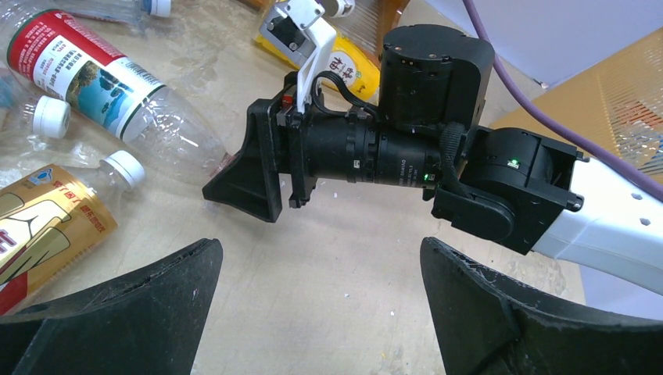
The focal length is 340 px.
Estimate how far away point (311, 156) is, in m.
0.27
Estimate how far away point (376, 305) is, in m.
0.41
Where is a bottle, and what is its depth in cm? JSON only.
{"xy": [54, 50], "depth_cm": 25.0}
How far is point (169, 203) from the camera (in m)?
0.32
